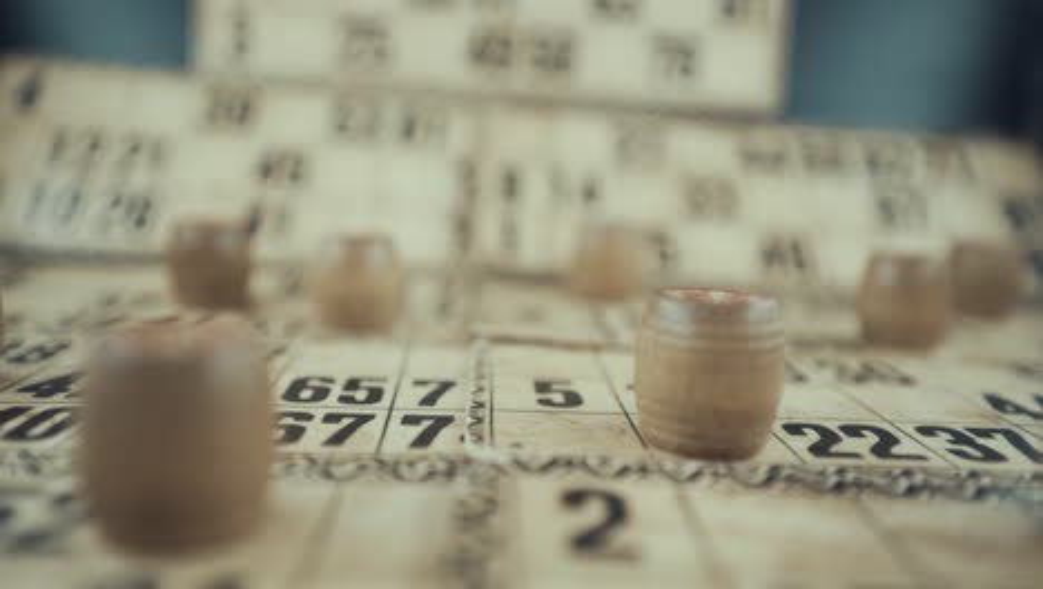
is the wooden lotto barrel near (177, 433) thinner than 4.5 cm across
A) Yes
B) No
A
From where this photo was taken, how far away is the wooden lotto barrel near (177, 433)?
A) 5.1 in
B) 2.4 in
A
